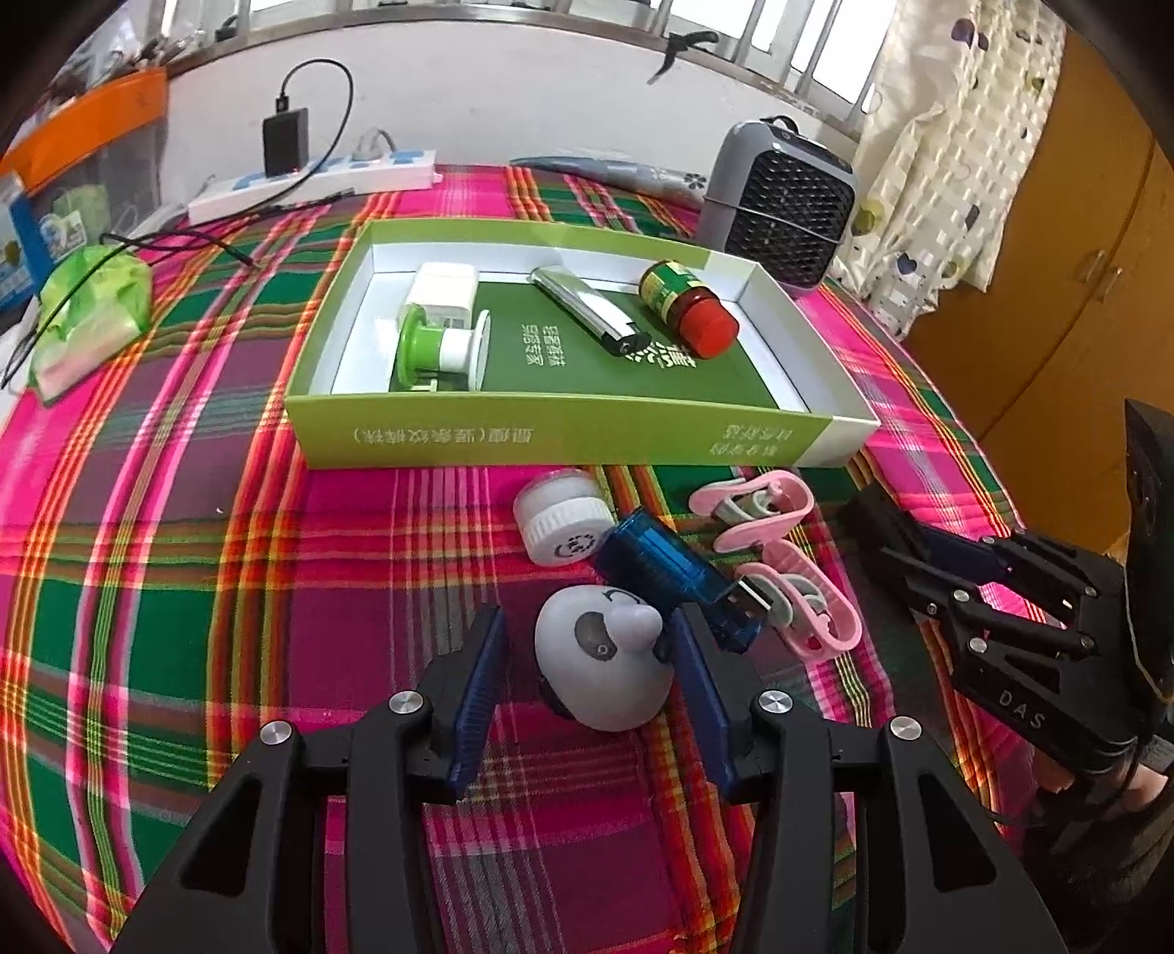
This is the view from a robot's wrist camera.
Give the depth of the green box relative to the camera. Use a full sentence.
The camera is separated from the green box by 0.244 metres.
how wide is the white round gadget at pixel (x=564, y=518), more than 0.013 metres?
yes
